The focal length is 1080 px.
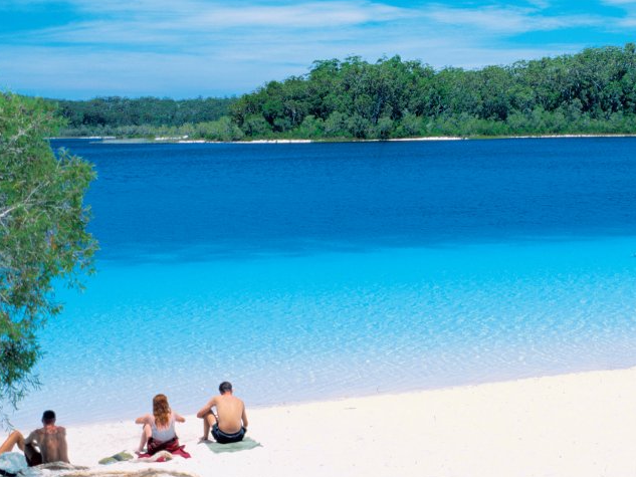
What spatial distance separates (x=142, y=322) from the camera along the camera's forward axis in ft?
80.0

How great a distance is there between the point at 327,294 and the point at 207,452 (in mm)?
14922

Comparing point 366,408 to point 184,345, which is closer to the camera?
point 366,408

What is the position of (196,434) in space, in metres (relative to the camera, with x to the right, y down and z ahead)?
(-1.47, 2.44, 13.74)

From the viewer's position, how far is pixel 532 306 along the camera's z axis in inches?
947

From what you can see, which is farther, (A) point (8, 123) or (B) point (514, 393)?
(B) point (514, 393)

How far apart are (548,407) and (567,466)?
3043 millimetres

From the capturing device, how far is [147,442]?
41.2 ft

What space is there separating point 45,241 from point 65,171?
0.74 metres

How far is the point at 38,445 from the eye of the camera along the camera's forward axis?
12.5 meters

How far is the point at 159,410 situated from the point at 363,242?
92.9ft

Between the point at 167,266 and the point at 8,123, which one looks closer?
the point at 8,123

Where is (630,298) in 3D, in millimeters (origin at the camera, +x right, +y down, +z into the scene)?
(7334, 1419, 24549)

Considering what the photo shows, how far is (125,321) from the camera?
80.6 ft

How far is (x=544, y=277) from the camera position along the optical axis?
29033 millimetres

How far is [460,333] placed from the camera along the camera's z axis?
21108mm

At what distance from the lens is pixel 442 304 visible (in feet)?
82.0

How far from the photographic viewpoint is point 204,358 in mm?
20030

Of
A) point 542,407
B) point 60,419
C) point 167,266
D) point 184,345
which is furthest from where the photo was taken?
point 167,266

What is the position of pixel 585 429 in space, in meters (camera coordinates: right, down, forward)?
(3.09, 2.22, 12.16)

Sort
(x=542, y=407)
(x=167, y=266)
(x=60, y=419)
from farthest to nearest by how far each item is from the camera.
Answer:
(x=167, y=266), (x=60, y=419), (x=542, y=407)

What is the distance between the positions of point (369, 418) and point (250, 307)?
480 inches

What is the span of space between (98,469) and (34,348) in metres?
1.49
